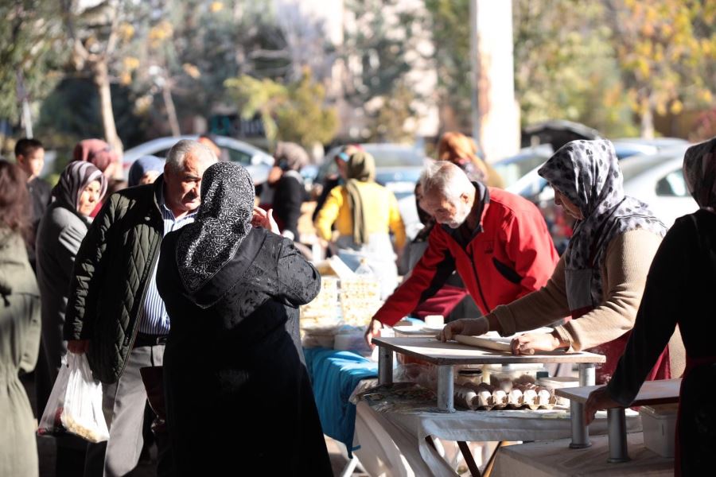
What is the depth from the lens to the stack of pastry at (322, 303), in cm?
558.2
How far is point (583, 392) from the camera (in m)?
3.145
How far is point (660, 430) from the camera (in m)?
3.137
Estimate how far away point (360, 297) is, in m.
5.633
